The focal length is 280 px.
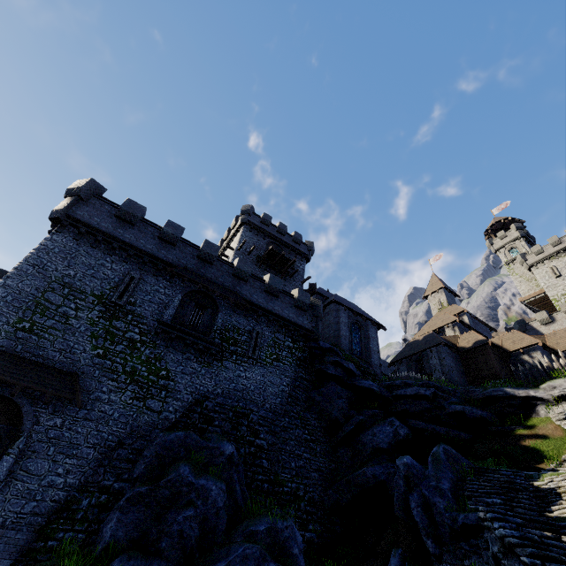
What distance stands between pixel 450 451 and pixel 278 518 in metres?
9.99

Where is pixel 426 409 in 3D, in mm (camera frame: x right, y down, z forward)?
(10204, 8948, 20094)

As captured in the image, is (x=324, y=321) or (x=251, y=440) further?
(x=324, y=321)

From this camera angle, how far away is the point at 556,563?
728 cm

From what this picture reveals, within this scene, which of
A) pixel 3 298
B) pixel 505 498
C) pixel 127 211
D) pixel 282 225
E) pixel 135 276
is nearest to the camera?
pixel 505 498

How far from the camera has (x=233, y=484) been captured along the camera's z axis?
44.3ft

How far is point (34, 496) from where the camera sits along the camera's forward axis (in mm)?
11359

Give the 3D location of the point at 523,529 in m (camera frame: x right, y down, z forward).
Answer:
(7.10, 7.28, 8.37)

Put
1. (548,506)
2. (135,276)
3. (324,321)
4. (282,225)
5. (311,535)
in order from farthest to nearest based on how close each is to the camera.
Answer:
1. (282,225)
2. (324,321)
3. (135,276)
4. (311,535)
5. (548,506)

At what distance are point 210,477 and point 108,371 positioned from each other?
7.73 m

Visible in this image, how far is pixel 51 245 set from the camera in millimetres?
16641

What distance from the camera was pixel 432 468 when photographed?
552 inches

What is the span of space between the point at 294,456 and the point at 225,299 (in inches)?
451

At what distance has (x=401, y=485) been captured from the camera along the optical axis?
13.9 meters

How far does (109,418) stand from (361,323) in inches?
884

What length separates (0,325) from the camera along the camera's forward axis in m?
13.5

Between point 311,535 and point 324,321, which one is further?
point 324,321

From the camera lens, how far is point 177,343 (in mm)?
17703

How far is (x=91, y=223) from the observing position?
1828cm

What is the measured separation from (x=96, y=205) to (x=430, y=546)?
84.2 feet

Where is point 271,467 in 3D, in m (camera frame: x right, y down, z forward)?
(-0.64, 10.65, 16.34)

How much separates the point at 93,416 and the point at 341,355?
17.2 m

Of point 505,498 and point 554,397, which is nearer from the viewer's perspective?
point 505,498
